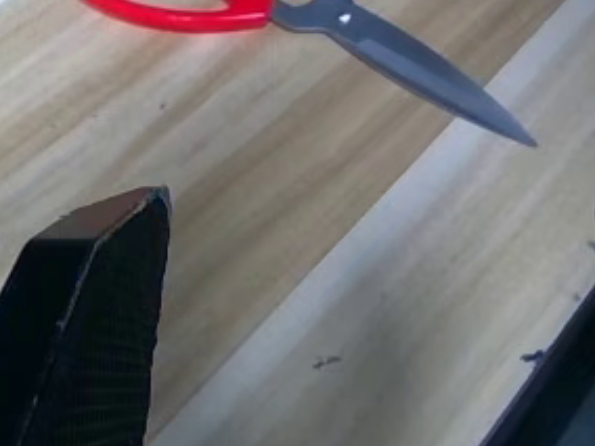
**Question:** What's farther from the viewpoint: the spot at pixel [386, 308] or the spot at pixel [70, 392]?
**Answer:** spot at pixel [386, 308]

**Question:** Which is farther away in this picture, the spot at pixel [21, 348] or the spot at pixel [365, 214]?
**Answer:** spot at pixel [365, 214]

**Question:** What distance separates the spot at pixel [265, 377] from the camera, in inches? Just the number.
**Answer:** 7.4

